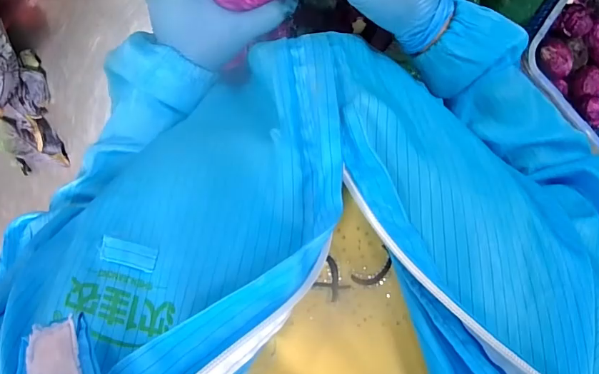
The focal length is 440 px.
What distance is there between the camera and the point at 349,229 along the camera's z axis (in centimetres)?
22.1

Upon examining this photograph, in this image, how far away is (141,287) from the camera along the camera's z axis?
0.19 metres

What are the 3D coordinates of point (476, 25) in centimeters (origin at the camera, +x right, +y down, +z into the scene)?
(13.6, -11.7, 29.7)

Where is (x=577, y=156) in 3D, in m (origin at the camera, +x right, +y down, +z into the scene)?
(0.254, -0.019, 0.344)

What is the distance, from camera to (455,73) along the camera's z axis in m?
0.30

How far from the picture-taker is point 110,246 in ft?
0.66

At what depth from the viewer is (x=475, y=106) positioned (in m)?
0.33

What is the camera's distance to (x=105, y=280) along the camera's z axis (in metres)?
0.19

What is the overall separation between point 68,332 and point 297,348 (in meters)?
0.09

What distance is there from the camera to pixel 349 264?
0.21 meters

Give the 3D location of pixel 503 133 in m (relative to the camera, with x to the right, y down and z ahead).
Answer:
(0.169, -0.040, 0.336)

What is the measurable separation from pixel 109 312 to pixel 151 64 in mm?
208

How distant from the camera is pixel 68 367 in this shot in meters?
0.13

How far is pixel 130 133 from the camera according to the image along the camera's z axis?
13.81 inches
